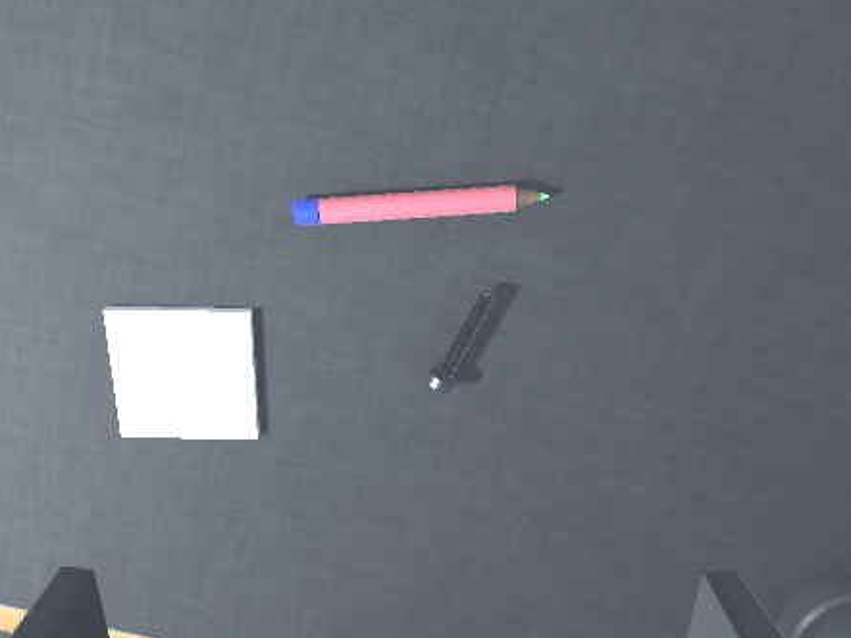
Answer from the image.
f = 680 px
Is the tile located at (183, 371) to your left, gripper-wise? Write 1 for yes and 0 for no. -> 1
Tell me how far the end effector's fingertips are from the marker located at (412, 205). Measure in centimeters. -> 27.9
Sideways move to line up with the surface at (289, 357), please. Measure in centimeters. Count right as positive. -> -6.8
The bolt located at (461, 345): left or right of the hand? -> right
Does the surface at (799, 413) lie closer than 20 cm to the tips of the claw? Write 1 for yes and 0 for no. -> 0
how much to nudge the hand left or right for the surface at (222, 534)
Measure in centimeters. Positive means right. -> -12.2
